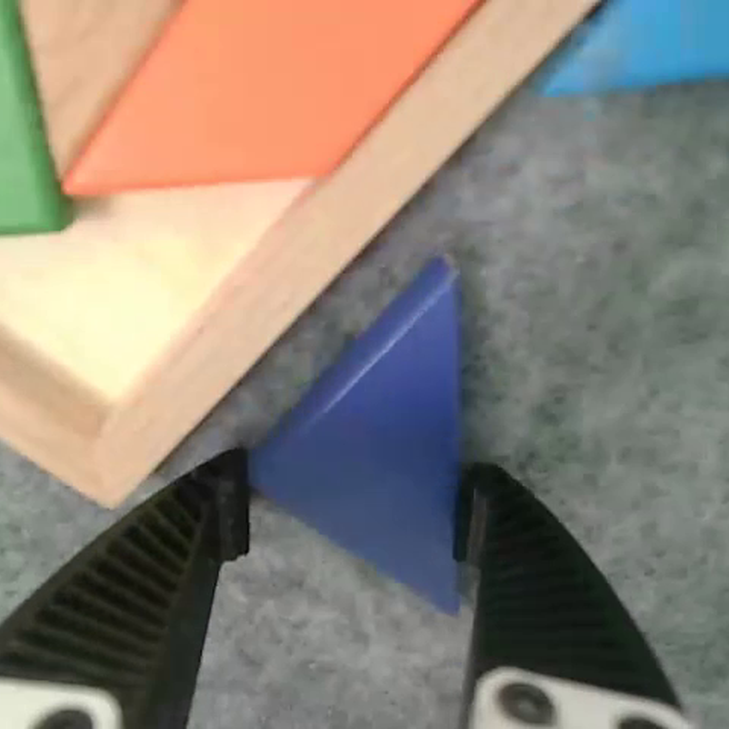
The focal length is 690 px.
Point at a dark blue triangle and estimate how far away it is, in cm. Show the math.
Location: (381, 448)
Edge pixels: (269, 434), (461, 436)
Span in the image = √((461 - 269)² + (436 - 434)²) = 192 px
Physical span ≈ 3.0 cm
Distance from the camera = focal length × physical span / span in the image = 690 × 3.0 / 192 = 10.8 cm
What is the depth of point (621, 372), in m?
0.11
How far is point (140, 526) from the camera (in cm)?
9.9
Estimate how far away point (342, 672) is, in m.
0.14
